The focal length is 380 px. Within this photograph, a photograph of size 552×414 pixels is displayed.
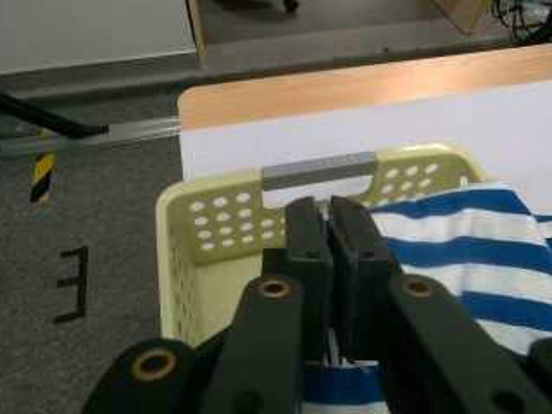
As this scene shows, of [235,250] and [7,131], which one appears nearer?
[235,250]

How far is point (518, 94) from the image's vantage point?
42.1cm

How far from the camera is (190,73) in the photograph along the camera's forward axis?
1.41 m

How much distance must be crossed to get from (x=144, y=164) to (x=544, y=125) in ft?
3.38

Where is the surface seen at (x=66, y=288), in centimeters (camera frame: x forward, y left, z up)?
(92.7, 51.4, -20.2)

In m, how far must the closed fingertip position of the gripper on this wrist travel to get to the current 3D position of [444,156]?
0.18

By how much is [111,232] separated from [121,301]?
0.21 metres

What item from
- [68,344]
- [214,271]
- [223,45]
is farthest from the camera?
[223,45]

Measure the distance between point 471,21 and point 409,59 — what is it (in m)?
0.36

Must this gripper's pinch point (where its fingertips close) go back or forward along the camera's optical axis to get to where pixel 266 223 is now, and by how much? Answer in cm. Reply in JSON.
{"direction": "forward", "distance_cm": 16.0}

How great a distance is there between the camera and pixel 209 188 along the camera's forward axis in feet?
0.77

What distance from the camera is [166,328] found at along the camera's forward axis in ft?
0.60

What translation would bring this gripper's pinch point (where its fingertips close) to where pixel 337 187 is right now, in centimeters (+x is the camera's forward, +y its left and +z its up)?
(22.9, -4.4, 2.6)

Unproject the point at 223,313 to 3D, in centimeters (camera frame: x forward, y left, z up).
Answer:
(27.0, 3.8, -7.6)

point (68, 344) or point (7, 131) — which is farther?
point (7, 131)

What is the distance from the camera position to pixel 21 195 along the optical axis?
3.565ft

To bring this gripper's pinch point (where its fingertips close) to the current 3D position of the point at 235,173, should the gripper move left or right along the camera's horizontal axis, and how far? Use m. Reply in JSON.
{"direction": "left", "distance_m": 0.038}

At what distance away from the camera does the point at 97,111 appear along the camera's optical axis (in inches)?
50.70

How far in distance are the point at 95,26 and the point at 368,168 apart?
128.5cm

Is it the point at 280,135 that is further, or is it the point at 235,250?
the point at 280,135

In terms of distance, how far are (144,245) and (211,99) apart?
0.66m

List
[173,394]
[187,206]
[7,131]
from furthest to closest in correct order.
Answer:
[7,131] > [187,206] > [173,394]

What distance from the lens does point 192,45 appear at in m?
1.37

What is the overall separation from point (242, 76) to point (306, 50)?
0.990ft

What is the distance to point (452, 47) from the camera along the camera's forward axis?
5.045 ft

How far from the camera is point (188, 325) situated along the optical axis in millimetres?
221

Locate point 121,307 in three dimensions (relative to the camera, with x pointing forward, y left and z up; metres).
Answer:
(0.899, 0.368, -0.241)
